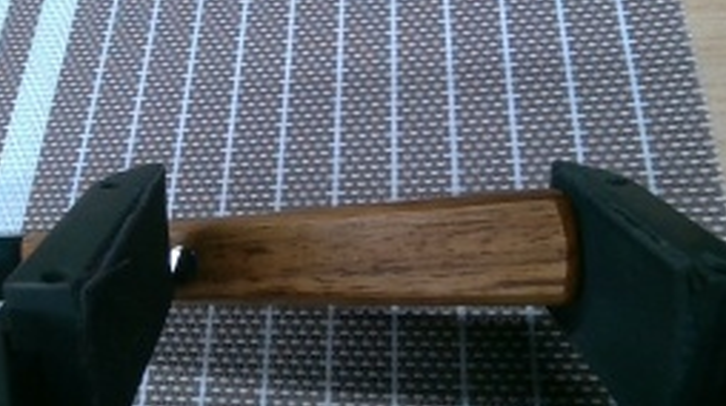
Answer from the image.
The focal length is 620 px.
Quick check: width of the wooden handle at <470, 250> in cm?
Around 1.3 centimeters.
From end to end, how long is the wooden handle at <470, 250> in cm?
Around 5.5 centimeters.
